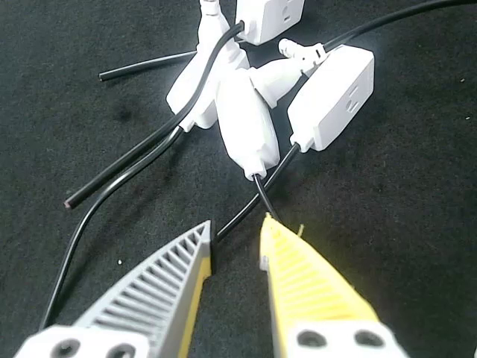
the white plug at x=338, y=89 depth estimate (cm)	16.1
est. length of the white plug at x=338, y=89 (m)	0.056
